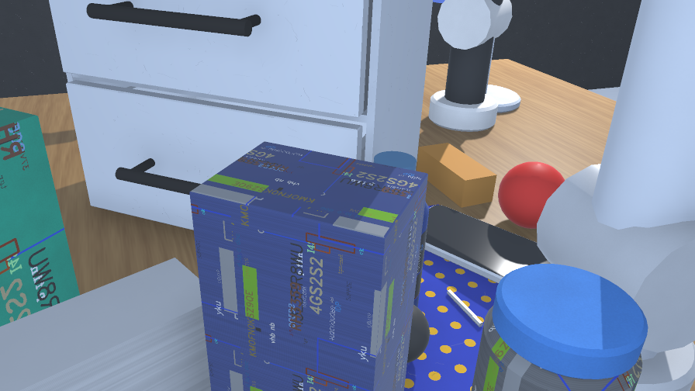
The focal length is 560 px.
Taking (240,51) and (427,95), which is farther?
(427,95)

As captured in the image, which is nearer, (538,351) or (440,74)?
(538,351)

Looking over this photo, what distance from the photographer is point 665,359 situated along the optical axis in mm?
353

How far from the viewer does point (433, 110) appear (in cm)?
81.7

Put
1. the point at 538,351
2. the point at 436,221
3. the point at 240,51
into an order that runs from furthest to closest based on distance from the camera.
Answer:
the point at 436,221 > the point at 240,51 > the point at 538,351

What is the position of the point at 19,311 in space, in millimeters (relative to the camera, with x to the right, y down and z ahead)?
(-211, 75, 359)

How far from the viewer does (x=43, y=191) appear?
1.167 feet

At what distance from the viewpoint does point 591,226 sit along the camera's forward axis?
1.099 ft

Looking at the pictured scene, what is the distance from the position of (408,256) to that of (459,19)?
0.544 meters

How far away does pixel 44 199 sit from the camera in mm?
358

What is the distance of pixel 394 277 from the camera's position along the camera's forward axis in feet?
0.861

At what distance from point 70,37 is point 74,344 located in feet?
0.969

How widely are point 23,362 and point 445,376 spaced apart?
0.254 m

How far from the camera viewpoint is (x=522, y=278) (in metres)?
0.244

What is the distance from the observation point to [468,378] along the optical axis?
380mm

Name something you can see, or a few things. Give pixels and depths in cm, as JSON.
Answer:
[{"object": "ball", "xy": [527, 192], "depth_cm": 52.6}, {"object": "block", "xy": [456, 174], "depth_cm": 59.6}, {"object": "jar", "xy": [560, 333], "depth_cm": 21.3}]

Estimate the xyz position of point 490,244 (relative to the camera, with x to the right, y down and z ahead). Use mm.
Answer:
(133, 46, 517)

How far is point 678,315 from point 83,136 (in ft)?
1.623
